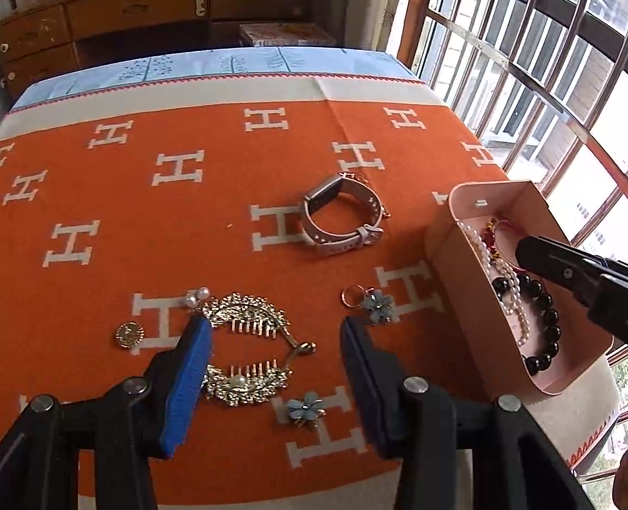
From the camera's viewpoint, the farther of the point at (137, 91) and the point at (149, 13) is the point at (149, 13).
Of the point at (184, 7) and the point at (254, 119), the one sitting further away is the point at (184, 7).
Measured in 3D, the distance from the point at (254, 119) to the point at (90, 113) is 8.4 inches.
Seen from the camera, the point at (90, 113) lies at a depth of 12.1 inches.
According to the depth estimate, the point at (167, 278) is 8.4 inches from the camera.
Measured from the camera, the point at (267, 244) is 9.5 inches away.
